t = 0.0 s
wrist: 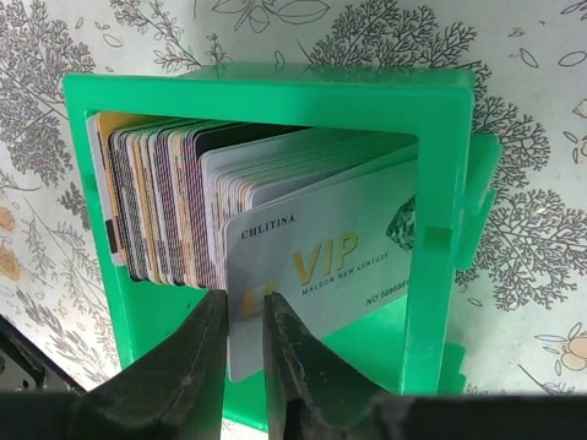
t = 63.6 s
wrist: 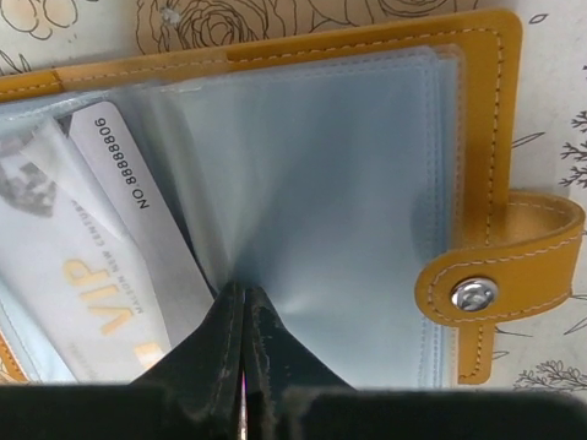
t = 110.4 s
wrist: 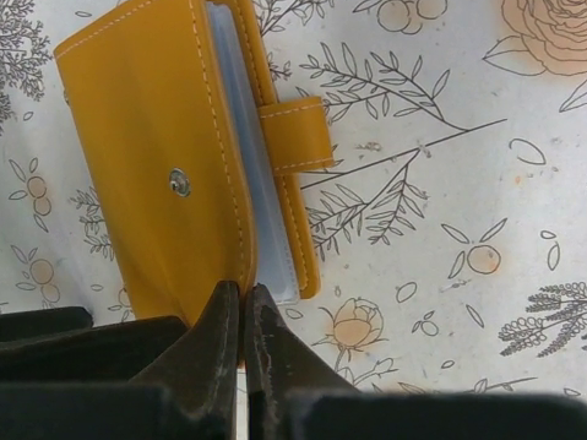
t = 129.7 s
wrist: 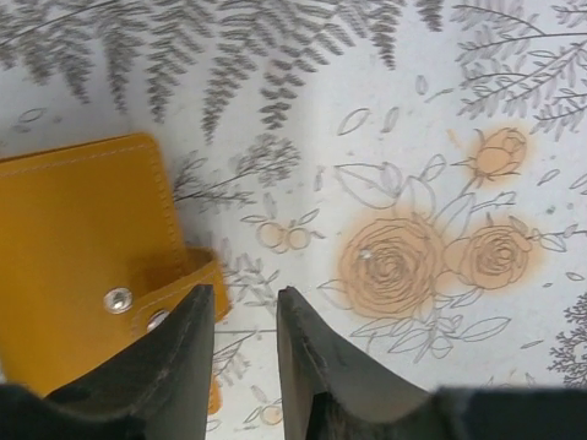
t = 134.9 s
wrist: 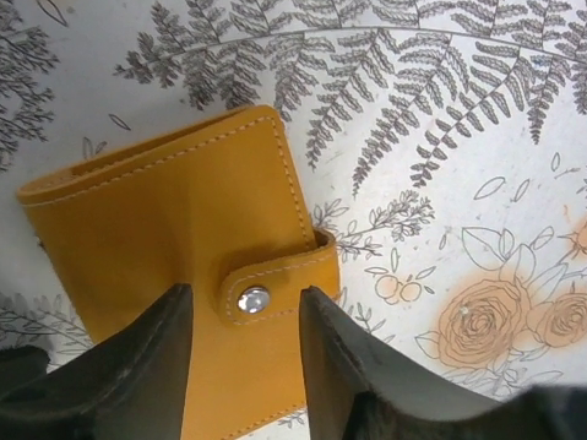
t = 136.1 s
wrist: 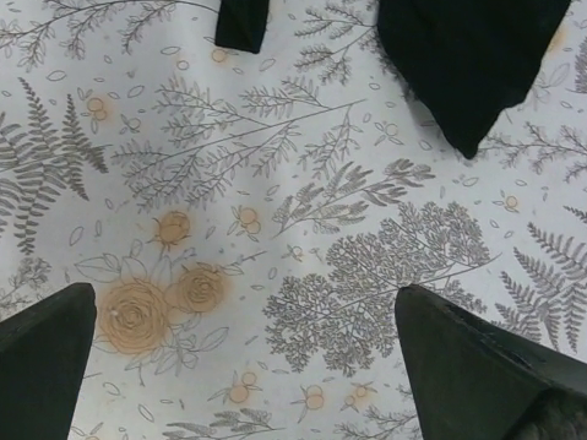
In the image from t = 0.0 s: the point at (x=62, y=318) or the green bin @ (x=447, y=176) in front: The green bin @ (x=447, y=176)
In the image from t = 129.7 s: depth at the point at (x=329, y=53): 18.0 cm
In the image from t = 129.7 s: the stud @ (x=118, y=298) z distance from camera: 17.1 cm
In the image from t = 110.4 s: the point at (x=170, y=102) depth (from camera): 14.6 cm
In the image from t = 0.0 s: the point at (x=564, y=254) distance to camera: 19.5 cm
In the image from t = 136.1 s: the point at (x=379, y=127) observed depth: 33.9 cm
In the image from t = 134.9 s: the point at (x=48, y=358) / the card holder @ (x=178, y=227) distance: 6.9 cm
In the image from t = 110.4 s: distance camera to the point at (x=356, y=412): 3.3 cm
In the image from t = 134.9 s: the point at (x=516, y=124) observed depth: 18.6 cm
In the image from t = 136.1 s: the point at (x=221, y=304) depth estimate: 31.3 cm
